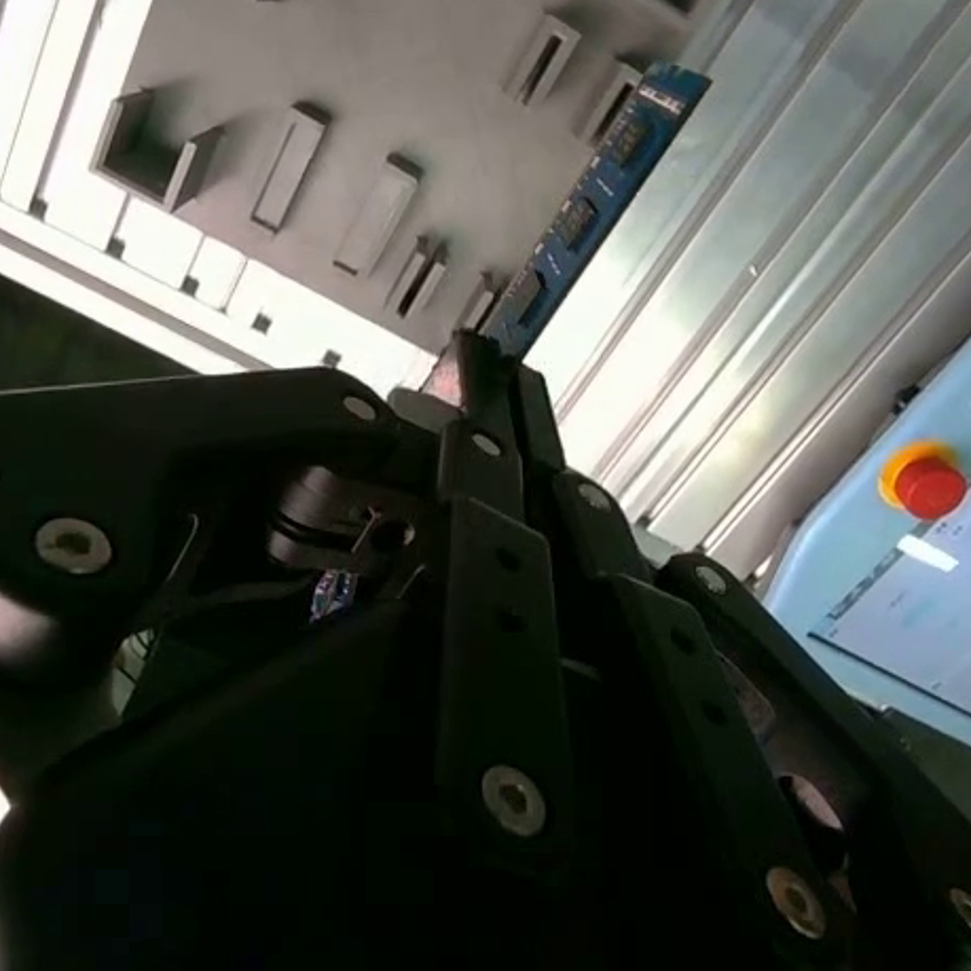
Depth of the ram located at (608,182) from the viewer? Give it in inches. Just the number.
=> 6.5
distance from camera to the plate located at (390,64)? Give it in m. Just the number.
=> 0.360
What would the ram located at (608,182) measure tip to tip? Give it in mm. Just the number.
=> 65
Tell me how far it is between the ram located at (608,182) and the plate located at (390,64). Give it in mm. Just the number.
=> 232
